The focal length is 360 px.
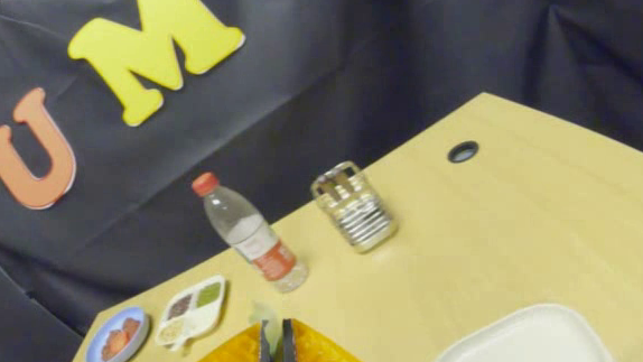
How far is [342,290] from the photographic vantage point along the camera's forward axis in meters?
0.474

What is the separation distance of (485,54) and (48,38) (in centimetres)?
111.0

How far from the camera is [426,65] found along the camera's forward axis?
798mm

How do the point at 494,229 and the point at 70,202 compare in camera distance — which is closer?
the point at 494,229

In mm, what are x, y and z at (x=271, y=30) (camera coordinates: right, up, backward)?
(-106, 382, -733)

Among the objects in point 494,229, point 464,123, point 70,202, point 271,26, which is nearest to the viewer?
point 494,229

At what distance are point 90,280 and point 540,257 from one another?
111.4cm

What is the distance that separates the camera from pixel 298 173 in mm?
875

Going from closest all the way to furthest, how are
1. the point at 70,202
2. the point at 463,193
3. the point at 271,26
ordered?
the point at 463,193 → the point at 271,26 → the point at 70,202

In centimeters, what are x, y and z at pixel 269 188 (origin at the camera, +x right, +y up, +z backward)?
(-12.7, -2.3, -87.9)

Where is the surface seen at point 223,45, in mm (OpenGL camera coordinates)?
(-217, 348, -736)

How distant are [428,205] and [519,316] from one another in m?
0.270

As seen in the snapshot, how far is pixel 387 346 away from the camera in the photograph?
35.4 centimetres

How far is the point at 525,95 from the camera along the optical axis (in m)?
0.833

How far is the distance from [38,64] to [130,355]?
0.829m

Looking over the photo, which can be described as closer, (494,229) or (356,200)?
(494,229)

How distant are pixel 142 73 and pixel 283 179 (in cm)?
45.3

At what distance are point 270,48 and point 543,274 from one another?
2.350 ft

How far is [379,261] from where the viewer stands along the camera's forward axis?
19.12 inches

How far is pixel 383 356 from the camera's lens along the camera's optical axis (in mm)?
344

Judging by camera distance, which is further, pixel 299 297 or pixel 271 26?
pixel 271 26

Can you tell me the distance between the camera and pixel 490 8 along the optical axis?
2.363 ft

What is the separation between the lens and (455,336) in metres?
0.317
